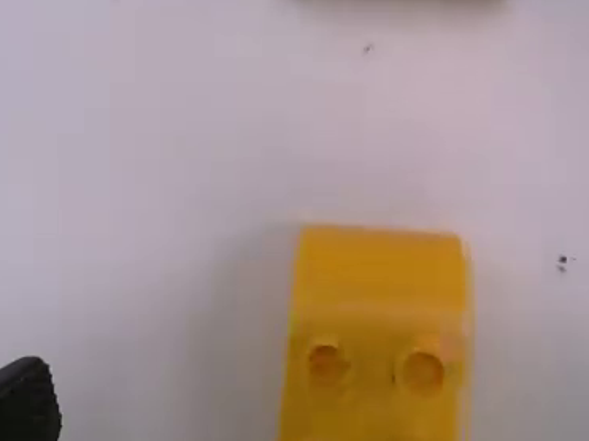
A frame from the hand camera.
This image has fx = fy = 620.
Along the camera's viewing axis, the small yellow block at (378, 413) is 107 millimeters out.
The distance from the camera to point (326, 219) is 132 millimeters.
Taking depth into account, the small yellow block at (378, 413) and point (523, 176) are 58 millimeters apart.
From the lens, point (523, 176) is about 128 millimeters away.
